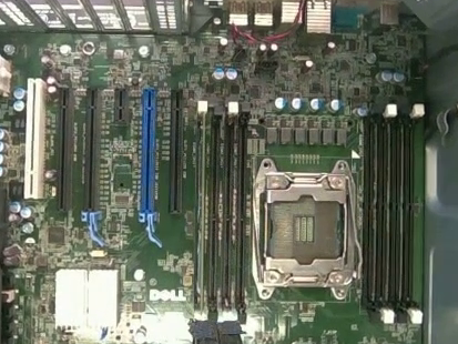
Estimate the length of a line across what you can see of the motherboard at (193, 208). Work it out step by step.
Physical span ≈ 30.6 cm
Edge pixels: (10, 212), (420, 204)
Span in pixels = √((420 - 10)² + (212 - 204)²) = 410 px
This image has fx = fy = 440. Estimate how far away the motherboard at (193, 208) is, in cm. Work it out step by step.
Distance = focal length × physical span / span in pixels = 440 × 30.6 / 410 = 32.8 cm
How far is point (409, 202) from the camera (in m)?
0.33
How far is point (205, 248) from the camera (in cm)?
32.4
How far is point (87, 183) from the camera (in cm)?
32.2
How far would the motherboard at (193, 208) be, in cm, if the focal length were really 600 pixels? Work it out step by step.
Distance = focal length × physical span / span in pixels = 600 × 30.6 / 410 = 44.8 cm
